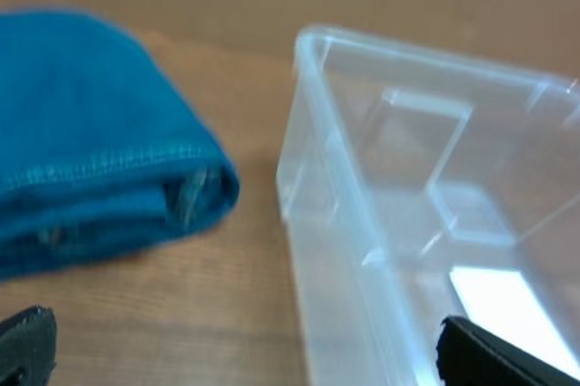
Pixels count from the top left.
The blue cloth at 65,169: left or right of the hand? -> The answer is left.
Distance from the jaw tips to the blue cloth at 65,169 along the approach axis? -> Estimated 0.152 meters.
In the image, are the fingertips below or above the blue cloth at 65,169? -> The fingertips appear below the blue cloth at 65,169 in the image.
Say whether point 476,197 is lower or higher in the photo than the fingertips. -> Point 476,197 is higher in the photo.
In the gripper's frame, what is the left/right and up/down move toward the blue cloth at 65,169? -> Shift 0.109 meters to the left and 0.023 meters down.
